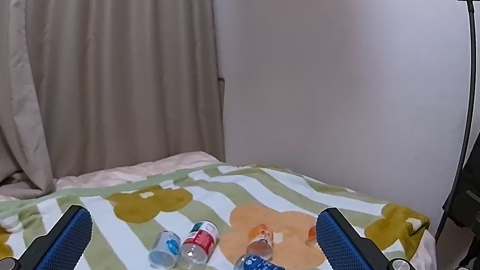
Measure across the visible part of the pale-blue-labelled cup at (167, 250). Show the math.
True size: about 5.7 cm
Edges: (152, 247), (179, 253)
Size in the image = sqrt((179 - 152)^2 + (253 - 247)^2) = 28 px
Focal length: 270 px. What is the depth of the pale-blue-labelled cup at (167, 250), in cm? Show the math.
Depth = focal length * true size / size in the image = 270 * 5.7 / 28 = 55.0 cm
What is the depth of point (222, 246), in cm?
58.0
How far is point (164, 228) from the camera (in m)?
0.635
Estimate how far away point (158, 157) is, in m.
1.262
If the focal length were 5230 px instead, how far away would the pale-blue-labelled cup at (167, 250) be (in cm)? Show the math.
Depth = focal length * true size / size in the image = 5230 * 5.7 / 28 = 1064.7 cm
